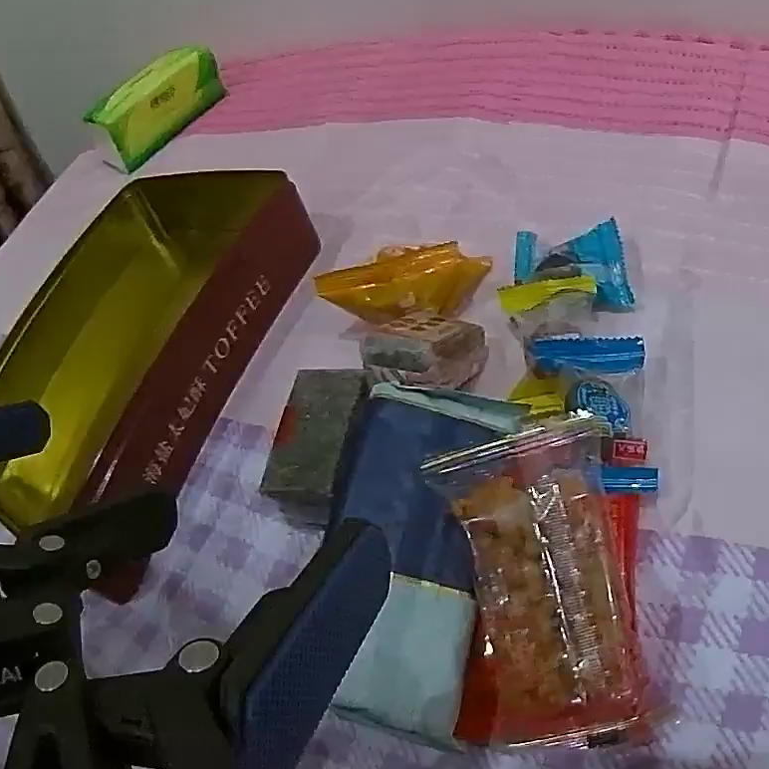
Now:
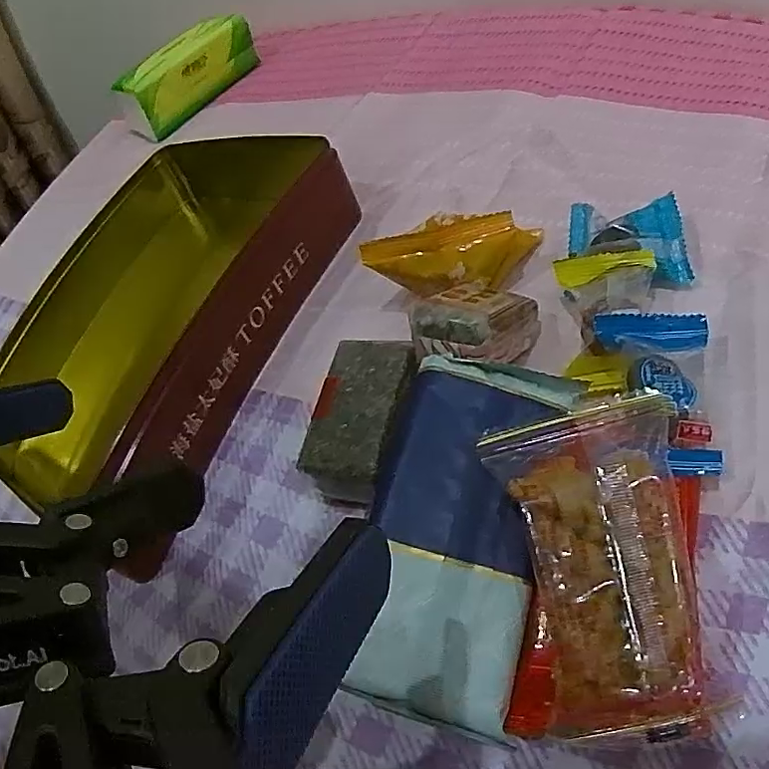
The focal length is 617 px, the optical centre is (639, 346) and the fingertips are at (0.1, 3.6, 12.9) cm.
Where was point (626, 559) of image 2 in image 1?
[560, 573]
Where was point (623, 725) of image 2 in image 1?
[561, 732]
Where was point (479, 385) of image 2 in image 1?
[424, 411]
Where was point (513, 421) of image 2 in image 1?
[455, 445]
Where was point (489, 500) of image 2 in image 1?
[435, 520]
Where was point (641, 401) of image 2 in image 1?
[576, 423]
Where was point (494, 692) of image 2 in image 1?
[444, 701]
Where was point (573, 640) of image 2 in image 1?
[512, 651]
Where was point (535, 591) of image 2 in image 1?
[478, 605]
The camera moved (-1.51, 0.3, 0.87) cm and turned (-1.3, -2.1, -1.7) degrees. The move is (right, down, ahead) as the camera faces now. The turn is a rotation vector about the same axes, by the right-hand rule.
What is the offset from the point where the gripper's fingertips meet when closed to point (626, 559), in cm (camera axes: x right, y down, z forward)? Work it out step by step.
Match in image 1: (560, 573)
Lens distortion: too large to triangulate
Estimated depth ≈ 16.1 cm
Right of the camera ≈ -0.4 cm
Down from the camera ≈ 5.8 cm
From the fingertips = (right, down, depth) - fingertips = (-0.4, 5.8, 16.1) - (0.1, 3.6, 12.9) = (-0.5, 2.2, 3.2) cm
If I closed now, would that point be between the fingertips? no
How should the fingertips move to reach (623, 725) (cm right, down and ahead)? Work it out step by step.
Match in image 1: (561, 732)
Lens distortion: too large to triangulate
Estimated depth ≈ 15.0 cm
Right of the camera ≈ -0.5 cm
Down from the camera ≈ 10.7 cm
From the fingertips = (right, down, depth) - fingertips = (-0.5, 10.7, 15.0) - (0.1, 3.6, 12.9) = (-0.6, 7.1, 2.1) cm
If I closed now, would that point be between the fingertips? no
